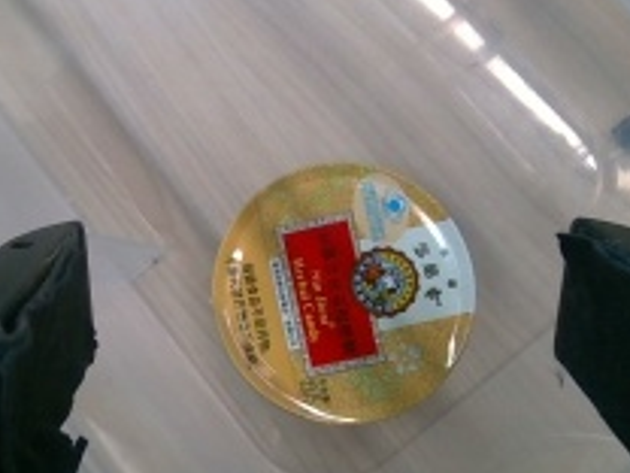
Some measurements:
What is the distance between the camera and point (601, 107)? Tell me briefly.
Maybe 0.204 metres.
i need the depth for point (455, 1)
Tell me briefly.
It's 0.207 metres away.
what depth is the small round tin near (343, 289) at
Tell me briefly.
0.175 metres or so.
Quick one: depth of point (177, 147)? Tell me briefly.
Its depth is about 0.206 metres.
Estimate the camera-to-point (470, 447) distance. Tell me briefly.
Around 0.198 metres.
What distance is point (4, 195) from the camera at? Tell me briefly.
Maybe 0.207 metres.
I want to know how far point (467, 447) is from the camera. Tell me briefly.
Roughly 0.198 metres.
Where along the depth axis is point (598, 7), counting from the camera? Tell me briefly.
Estimated at 0.206 metres.
